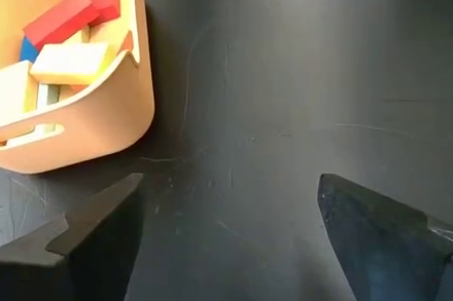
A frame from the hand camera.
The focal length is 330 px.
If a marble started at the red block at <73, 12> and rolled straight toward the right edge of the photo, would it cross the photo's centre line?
yes
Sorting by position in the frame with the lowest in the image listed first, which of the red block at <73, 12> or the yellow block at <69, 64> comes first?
the yellow block
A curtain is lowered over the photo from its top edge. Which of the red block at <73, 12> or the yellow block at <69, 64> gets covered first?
the red block
